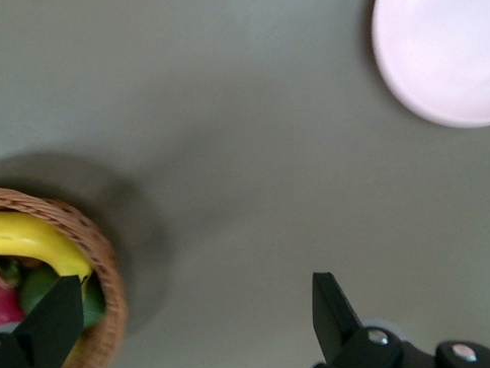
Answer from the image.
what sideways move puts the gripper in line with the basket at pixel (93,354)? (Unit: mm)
121 millimeters to the left, more or less.
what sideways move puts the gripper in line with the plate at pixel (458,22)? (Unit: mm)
231 millimeters to the right, more or less.
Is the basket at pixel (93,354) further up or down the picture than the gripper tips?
In the picture, the basket at pixel (93,354) appears further down.
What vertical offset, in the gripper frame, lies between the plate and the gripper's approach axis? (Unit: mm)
A correction of 143 millimeters up.
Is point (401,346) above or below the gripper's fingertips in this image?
Point (401,346) appears below the gripper's fingertips in the image.
